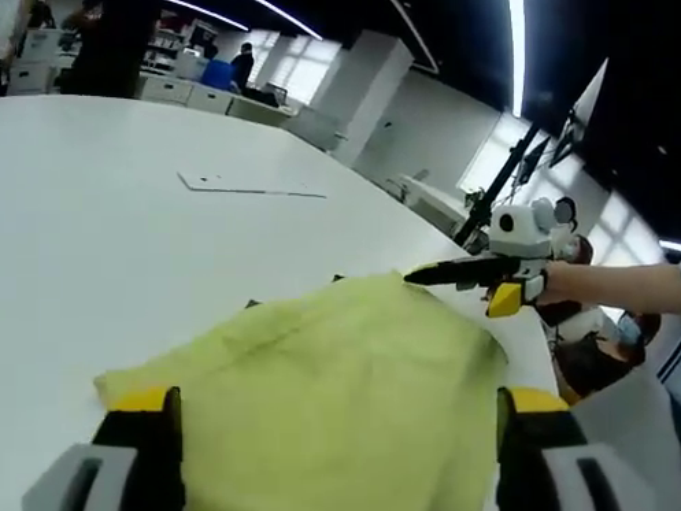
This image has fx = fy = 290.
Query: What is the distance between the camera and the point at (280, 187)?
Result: around 47.1 centimeters
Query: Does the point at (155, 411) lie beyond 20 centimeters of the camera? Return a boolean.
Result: false
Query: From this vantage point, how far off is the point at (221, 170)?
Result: around 41.0 centimeters
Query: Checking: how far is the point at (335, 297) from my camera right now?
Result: around 26.4 centimeters
